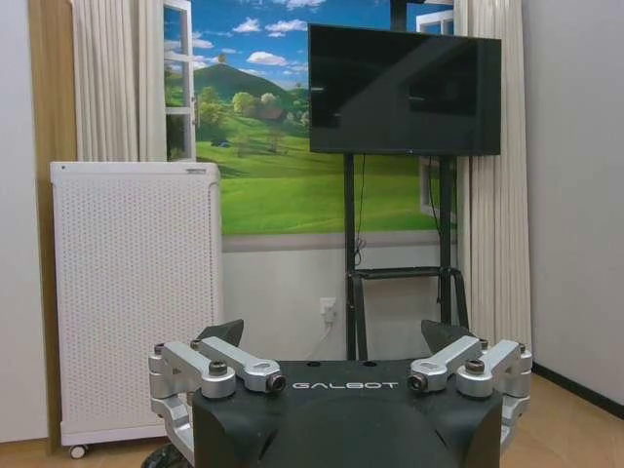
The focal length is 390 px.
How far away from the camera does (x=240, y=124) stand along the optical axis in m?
1.935

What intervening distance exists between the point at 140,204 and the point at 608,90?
194.2cm

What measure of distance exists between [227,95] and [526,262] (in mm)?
1799

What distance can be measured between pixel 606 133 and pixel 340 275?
1.350m

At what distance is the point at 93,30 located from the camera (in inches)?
65.59

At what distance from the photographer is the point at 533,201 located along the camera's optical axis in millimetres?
2051

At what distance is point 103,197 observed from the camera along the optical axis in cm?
134.7

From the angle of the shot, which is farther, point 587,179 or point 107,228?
point 587,179

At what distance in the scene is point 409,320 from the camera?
2120mm

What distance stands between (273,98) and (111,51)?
2.459 feet

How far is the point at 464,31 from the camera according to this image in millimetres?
1987

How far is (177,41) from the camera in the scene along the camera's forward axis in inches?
73.76

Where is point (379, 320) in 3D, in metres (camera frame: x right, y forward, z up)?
(0.358, 2.094, -0.451)

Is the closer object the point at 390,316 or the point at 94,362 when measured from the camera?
the point at 94,362

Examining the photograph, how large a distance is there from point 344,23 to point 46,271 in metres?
1.782

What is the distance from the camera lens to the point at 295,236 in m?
2.003

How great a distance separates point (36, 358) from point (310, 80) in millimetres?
1537

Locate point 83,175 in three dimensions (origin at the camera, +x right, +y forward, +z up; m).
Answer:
(-0.806, 1.332, 0.219)

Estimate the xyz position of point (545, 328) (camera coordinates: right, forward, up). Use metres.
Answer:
(1.222, 2.011, -0.479)

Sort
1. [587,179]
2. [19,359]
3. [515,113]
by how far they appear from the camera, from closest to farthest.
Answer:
1. [19,359]
2. [587,179]
3. [515,113]

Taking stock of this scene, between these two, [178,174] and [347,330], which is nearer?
[178,174]

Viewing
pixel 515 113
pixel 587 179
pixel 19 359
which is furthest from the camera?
pixel 515 113

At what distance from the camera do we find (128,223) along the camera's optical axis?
53.70 inches
